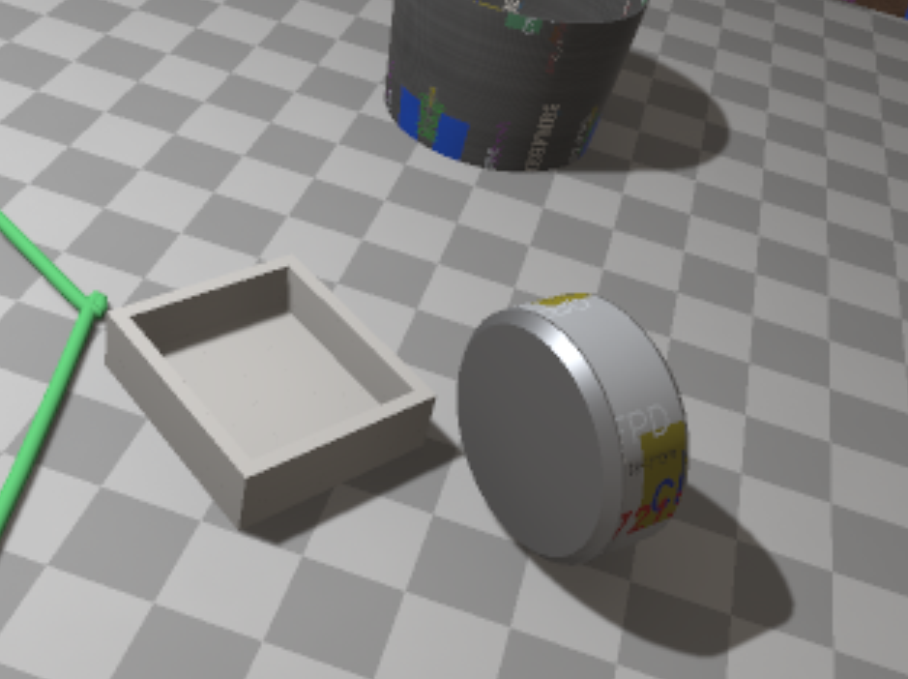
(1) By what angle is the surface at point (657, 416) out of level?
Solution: 43°
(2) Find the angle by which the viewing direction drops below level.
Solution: 39°
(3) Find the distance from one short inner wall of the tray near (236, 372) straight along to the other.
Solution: 7.9 centimeters
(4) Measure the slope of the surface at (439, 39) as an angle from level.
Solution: 86°
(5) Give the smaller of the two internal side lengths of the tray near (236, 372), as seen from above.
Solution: 6.8 centimeters
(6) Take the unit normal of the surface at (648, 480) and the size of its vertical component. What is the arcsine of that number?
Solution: 22°
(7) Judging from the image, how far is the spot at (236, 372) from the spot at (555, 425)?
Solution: 13.0 centimeters
